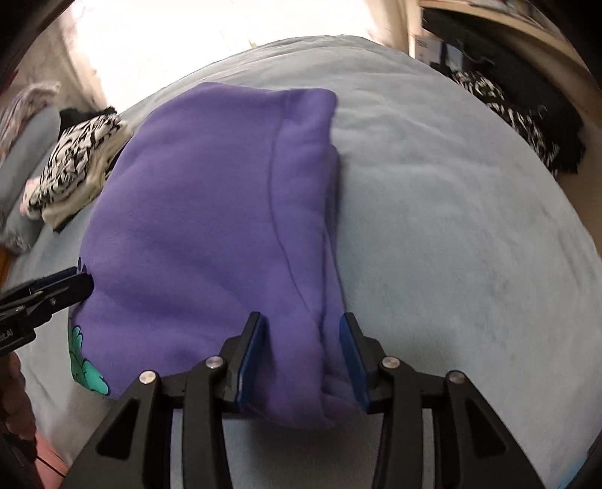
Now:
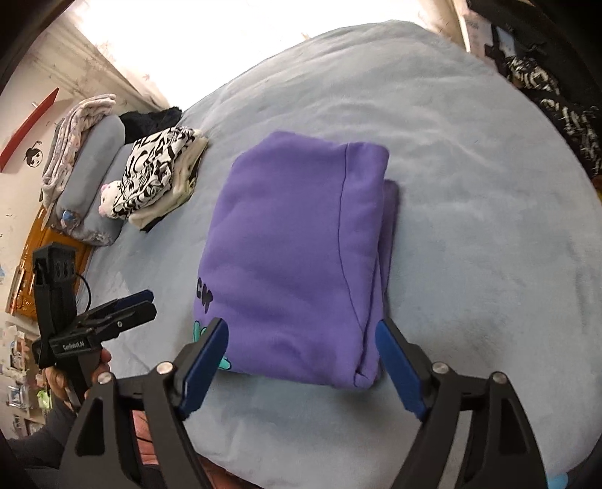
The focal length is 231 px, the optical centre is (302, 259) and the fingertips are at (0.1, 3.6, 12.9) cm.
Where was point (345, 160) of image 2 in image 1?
[283, 105]
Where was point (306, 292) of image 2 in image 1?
[223, 270]
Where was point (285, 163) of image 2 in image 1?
[209, 109]
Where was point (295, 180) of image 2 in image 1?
[219, 124]
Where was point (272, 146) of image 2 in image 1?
[198, 92]
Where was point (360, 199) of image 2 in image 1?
[303, 139]
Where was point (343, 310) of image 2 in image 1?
[282, 295]
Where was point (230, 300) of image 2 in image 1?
[110, 285]
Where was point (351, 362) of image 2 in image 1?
[310, 376]
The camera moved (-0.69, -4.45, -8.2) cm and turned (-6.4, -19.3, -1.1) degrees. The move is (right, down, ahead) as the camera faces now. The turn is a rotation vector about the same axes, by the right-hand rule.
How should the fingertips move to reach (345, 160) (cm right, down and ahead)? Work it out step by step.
In image 1: (283, 105)
Lens distortion: too large to triangulate
Estimated depth ≈ 23.1 cm
Right of the camera ≈ 4.7 cm
Down from the camera ≈ -10.7 cm
From the fingertips = (right, down, depth) - fingertips = (4.7, -10.7, 23.1) - (0.1, 3.6, 12.9) = (4.6, -14.3, 10.2) cm
Would closing now pinch that exact spot? no
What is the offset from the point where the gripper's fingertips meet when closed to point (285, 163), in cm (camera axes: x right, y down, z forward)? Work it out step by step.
In image 1: (209, 109)
Lens distortion: too large to triangulate
Estimated depth ≈ 24.7 cm
Right of the camera ≈ -2.0 cm
Down from the camera ≈ -10.9 cm
From the fingertips = (right, down, depth) - fingertips = (-2.0, -10.9, 24.7) - (0.1, 3.6, 12.9) = (-2.1, -14.5, 11.8) cm
Would closing now pinch that exact spot? no
